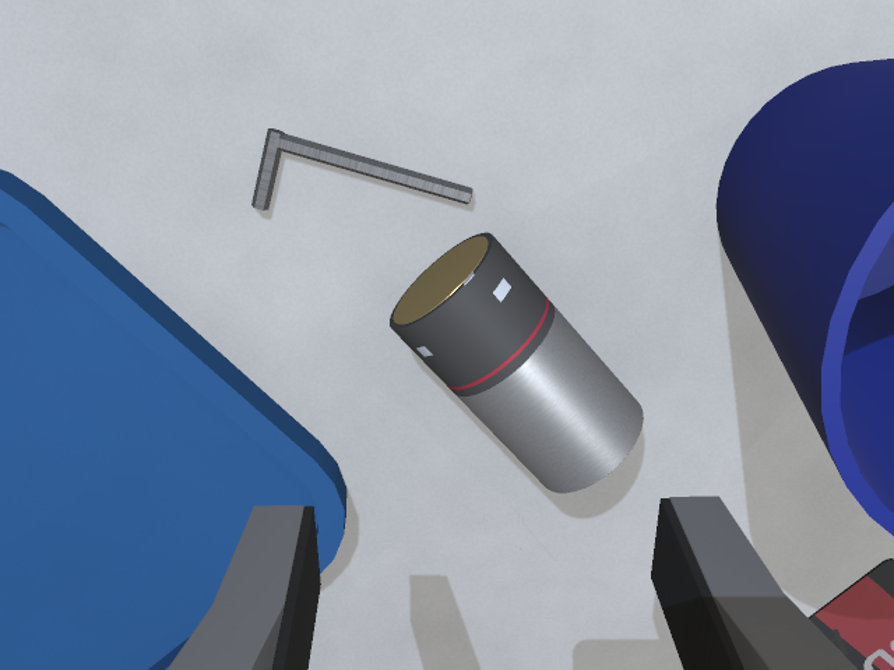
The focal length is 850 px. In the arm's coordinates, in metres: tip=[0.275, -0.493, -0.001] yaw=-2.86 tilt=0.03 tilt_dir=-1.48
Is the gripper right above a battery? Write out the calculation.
Battery: pixel (518, 365)
Where the gripper would land: (468, 396)
Offset right in the picture ≈ 0.011 m
Offset up in the picture ≈ 0.010 m
Picture right, in the arm's axes = (cos(yaw), sin(yaw)) = (cos(-2.86), sin(-2.86)) = (-0.961, -0.278)
Picture up, in the arm's axes = (-sin(yaw), cos(yaw)) = (0.278, -0.961)
Move = offset right · picture right + offset up · picture up = 0.011 · (-0.961, -0.278) + 0.010 · (0.278, -0.961) = (-0.008, -0.013) m
New position = tip + move = (0.275, -0.493) + (-0.008, -0.013) = (0.267, -0.506) m
Length of the move = √((-0.008)² + (-0.013)²) = 0.015 m
Lined up (within 0.02 m)? 0.015 < 0.02, so yes
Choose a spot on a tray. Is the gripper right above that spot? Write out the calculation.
Tray: pixel (41, 440)
Where the gripper would land: (468, 396)
Offset right in the picture ≈ -0.116 m
Offset up in the picture ≈ -0.023 m
Picture right, in the arm's axes = (cos(yaw), sin(yaw)) = (cos(-2.86), sin(-2.86)) = (-0.961, -0.278)
Picture up, in the arm's axes = (-sin(yaw), cos(yaw)) = (0.278, -0.961)
Move = offset right · picture right + offset up · picture up = -0.116 · (-0.961, -0.278) + (-0.023) · (0.278, -0.961) = (0.105, 0.054) m
New position = tip + move = (0.275, -0.493) + (0.105, 0.054) = (0.380, -0.439) m
Length of the move = √(0.105² + 0.054²) = 0.118 m
Lined up (within 0.02 m)? 0.118 ≥ 0.02, so no
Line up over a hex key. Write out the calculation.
Hex key: pixel (345, 162)
Where the gripper would land: (468, 396)
Offset right in the picture ≈ -0.029 m
Offset up in the picture ≈ 0.052 m
Picture right, in the arm's axes = (cos(yaw), sin(yaw)) = (cos(-2.86), sin(-2.86)) = (-0.961, -0.278)
Picture up, in the arm's axes = (-sin(yaw), cos(yaw)) = (0.278, -0.961)
Move = offset right · picture right + offset up · picture up = -0.029 · (-0.961, -0.278) + 0.052 · (0.278, -0.961) = (0.042, -0.042) m
New position = tip + move = (0.275, -0.493) + (0.042, -0.042) = (0.317, -0.535) m
Length of the move = √(0.042² + (-0.042)²) = 0.059 m
Lined up already (within 0.02 m)? 0.059 ≥ 0.02, so no
